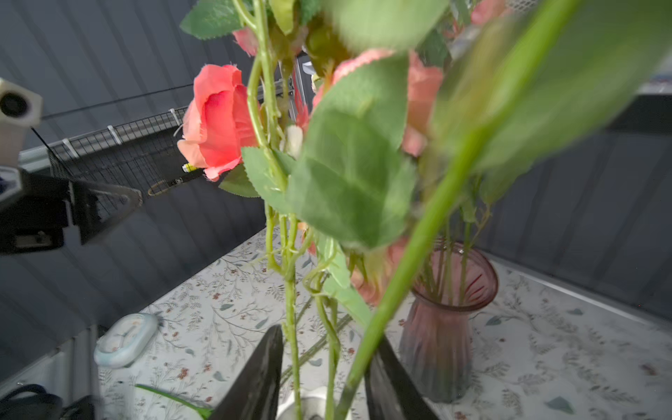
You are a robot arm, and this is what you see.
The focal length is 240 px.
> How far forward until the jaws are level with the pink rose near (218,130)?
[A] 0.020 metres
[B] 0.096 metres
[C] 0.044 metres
B
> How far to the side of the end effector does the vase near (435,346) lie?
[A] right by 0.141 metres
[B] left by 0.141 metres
A
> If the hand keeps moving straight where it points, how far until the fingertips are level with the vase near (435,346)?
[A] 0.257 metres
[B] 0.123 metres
B
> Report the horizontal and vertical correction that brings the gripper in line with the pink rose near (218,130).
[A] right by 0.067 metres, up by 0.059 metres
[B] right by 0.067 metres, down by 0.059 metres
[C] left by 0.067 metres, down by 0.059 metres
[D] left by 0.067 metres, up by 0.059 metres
D
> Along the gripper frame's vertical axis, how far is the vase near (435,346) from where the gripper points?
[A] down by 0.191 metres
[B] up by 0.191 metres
A
